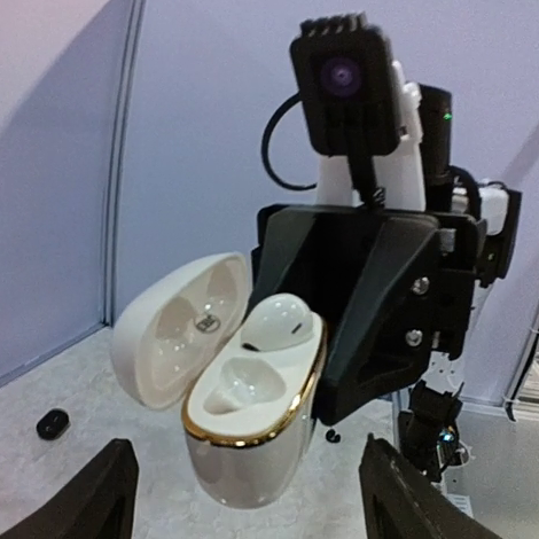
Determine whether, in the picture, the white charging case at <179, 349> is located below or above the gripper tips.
Above.

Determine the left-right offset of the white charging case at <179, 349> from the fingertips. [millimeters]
Left: 13 mm.

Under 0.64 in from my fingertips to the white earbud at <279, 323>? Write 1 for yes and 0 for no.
0

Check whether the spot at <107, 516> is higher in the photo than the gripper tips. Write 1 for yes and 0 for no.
0.

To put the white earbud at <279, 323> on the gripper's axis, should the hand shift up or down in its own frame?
Up.

